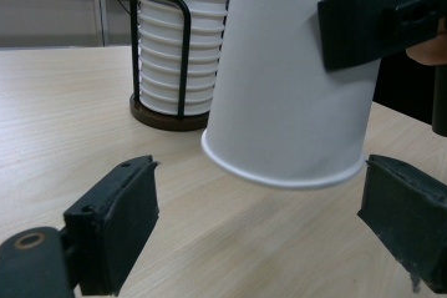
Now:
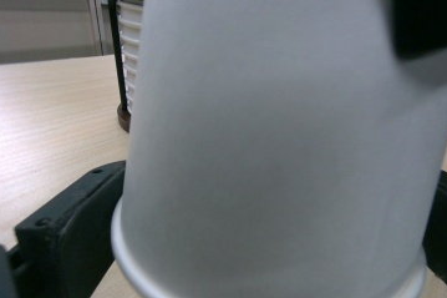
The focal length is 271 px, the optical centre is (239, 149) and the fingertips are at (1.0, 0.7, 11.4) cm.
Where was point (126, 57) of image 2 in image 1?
[142, 51]
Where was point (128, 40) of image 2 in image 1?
[147, 35]
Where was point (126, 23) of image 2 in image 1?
[146, 18]
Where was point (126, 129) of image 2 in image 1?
[139, 118]
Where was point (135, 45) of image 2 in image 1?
[154, 40]
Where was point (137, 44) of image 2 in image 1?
[157, 39]
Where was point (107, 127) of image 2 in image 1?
[120, 116]
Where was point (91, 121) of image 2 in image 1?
[104, 109]
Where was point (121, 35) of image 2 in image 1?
[139, 29]
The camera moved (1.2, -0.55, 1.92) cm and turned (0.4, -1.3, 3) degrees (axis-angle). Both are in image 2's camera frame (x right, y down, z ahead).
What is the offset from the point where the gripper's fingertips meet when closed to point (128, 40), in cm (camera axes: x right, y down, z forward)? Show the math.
In image 1: (147, 35)
Lens distortion: small
With the camera's turn undone = (147, 35) rotated by (-0.4, 1.3, -3) degrees = (148, 43)
Parallax in x = 148 - 128 = 20 px
Pixels from centre = 148 - 239 = -91 px
Depth = (focal length × move right - pixels from centre × move ahead) / parallax = (271 × 1.2 - (-91) × 1.92) / 20 = (325.2 - (-174.72)) / 20 = 499.92 / 20 = 25.0 cm
Right of the camera ≈ -10.2 cm
Down from the camera ≈ -10.2 cm
Offset = (right, down, depth) - fingertips = (-10.2, -10.2, 25.0) - (1.0, 0.7, 11.4) = (-11.2, -10.9, 13.6) cm
Between the fingers? no
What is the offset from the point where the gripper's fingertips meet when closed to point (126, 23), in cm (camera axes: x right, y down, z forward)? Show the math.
In image 1: (146, 18)
Lens distortion: small
With the camera's turn undone = (146, 18) rotated by (-0.4, 1.3, -3) degrees = (147, 26)
Parallax in x = 147 - 126 = 21 px
Pixels from centre = 147 - 239 = -92 px
Depth = (focal length × move right - pixels from centre × move ahead) / parallax = (271 × 1.2 - (-92) × 1.92) / 21 = (325.2 - (-176.64)) / 21 = 501.84 / 21 = 23.9 cm
Right of the camera ≈ -10.0 cm
Down from the camera ≈ -11.3 cm
Offset = (right, down, depth) - fingertips = (-10.0, -11.3, 23.9) - (1.0, 0.7, 11.4) = (-11.0, -12.0, 12.5) cm
Between the fingers? no
